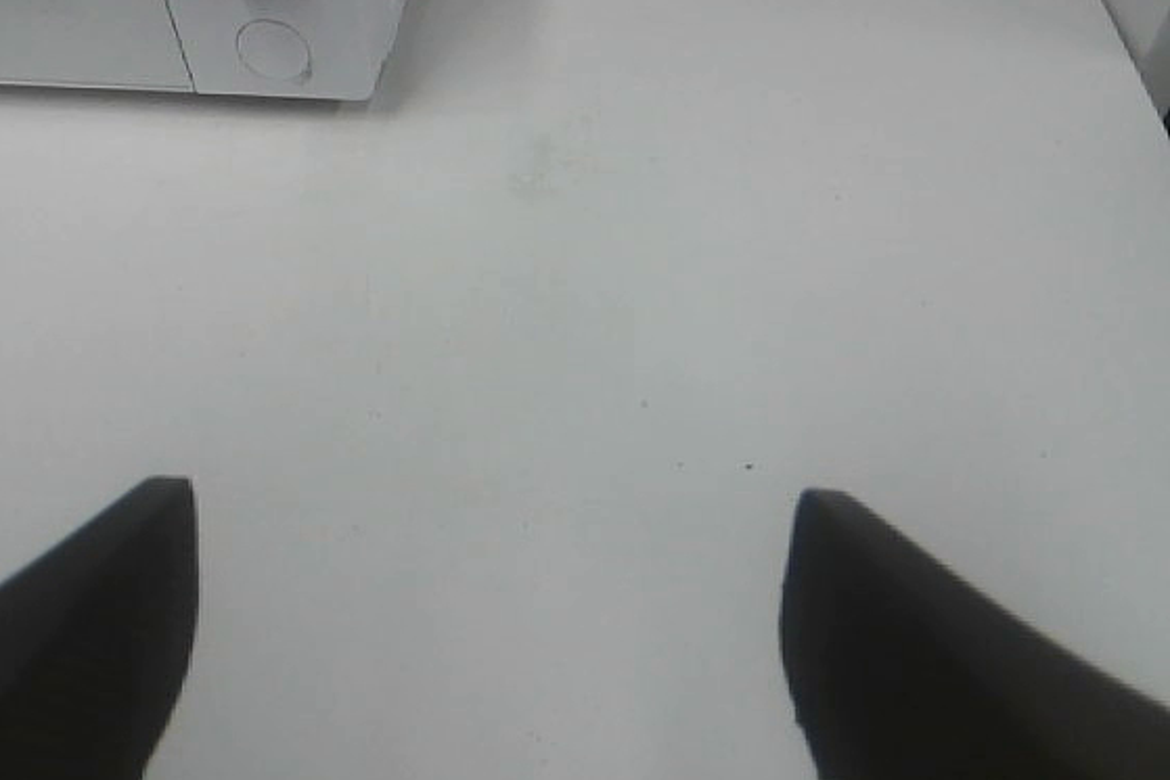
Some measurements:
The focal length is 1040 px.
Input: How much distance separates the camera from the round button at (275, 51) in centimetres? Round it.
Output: 51 centimetres.
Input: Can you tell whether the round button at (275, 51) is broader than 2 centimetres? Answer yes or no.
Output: Yes.
